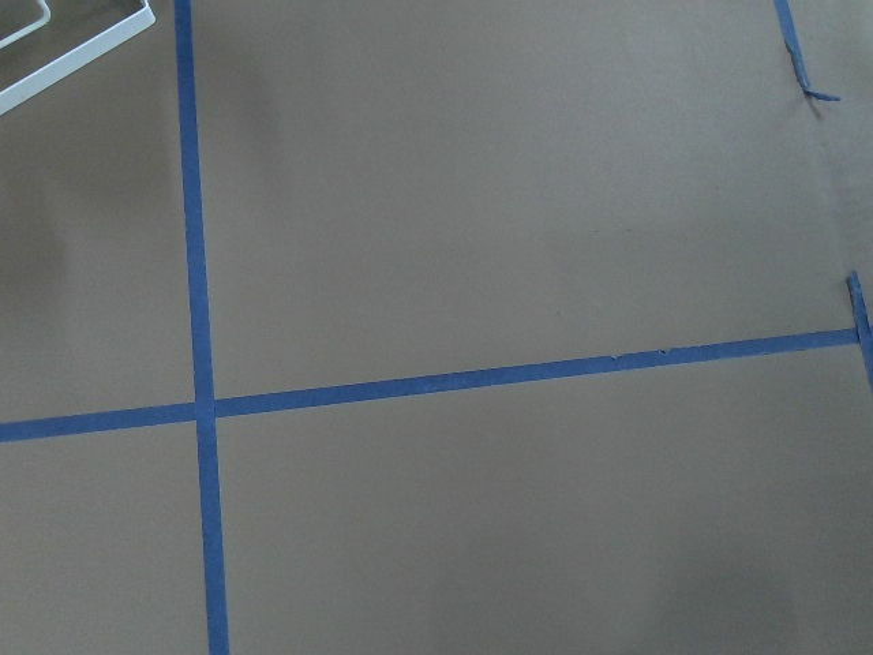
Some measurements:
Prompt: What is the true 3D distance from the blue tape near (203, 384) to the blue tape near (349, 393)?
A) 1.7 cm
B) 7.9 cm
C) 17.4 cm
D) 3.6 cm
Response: B

